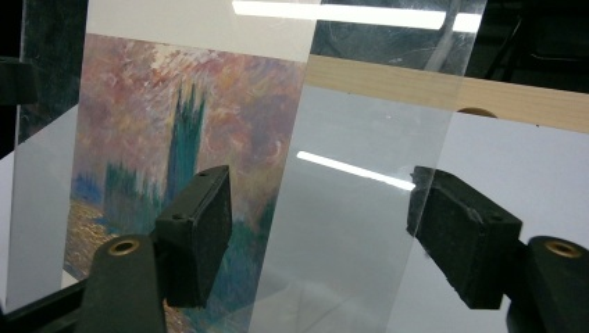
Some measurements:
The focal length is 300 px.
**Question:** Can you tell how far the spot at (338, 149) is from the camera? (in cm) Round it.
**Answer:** It's about 12 cm away.

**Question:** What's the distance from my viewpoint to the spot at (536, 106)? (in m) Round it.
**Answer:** 0.35 m from the camera.

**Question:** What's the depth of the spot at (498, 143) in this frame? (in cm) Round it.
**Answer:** 30 cm or so.

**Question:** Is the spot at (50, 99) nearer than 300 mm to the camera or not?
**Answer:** Yes.

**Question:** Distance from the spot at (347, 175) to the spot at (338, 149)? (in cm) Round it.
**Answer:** Best guess: 1 cm.

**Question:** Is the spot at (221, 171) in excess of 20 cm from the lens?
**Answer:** No.

